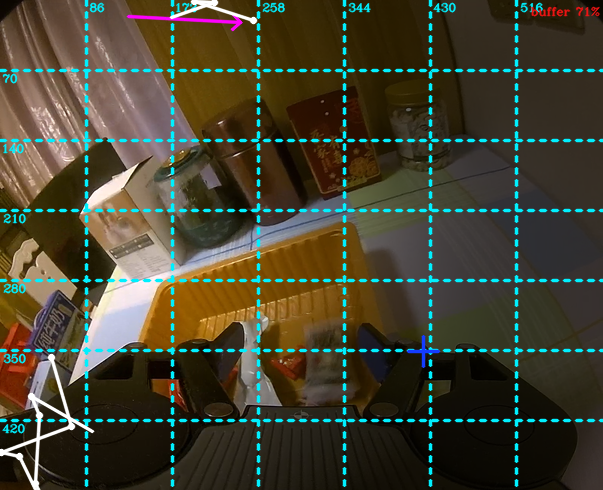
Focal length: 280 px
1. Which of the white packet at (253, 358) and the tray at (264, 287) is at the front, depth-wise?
white packet
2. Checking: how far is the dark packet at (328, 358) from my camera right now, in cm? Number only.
23.8
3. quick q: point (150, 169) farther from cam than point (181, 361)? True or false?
true
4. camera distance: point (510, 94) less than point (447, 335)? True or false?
false
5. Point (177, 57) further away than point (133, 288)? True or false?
false
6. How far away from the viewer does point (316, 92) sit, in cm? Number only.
41.9
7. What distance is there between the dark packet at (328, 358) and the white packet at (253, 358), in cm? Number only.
7.8
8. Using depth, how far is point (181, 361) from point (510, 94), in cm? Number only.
49.4
